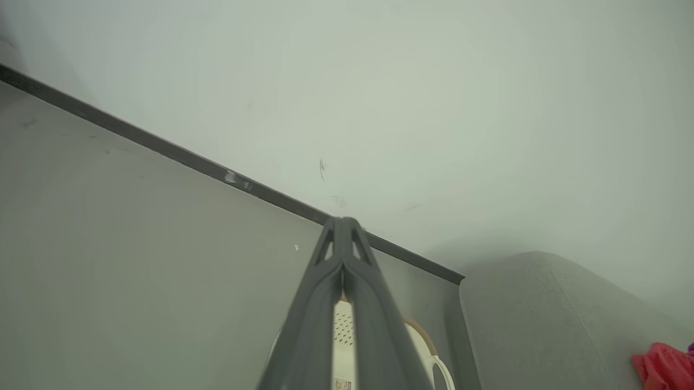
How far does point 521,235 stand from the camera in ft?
2.27

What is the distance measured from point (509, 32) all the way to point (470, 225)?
1.465 feet

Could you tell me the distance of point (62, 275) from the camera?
1.273ft

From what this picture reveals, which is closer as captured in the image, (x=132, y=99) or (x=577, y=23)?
(x=577, y=23)

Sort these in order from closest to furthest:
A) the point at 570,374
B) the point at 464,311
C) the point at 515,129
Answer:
the point at 570,374, the point at 515,129, the point at 464,311

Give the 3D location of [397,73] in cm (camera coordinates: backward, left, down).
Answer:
(-48.2, -9.4, -21.4)

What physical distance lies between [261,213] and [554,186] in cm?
69.7

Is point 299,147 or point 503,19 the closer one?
point 503,19

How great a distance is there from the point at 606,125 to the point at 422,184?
373 millimetres

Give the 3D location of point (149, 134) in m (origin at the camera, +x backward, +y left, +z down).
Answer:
(-0.616, 0.471, -0.133)

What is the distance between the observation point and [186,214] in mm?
566

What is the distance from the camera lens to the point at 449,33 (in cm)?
43.4

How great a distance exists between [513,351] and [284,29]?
2.339 feet

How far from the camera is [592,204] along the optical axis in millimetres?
604

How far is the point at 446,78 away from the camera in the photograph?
478 mm

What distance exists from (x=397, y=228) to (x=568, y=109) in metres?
0.45

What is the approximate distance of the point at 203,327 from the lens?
1.446 ft

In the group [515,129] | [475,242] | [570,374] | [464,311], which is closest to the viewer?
[570,374]

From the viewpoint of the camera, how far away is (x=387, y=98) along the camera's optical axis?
0.51m

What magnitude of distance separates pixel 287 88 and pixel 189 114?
0.24 m

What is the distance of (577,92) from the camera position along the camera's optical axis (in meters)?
0.46

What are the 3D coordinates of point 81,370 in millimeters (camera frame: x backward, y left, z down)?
(-331, 362, 247)

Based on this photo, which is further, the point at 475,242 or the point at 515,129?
the point at 475,242
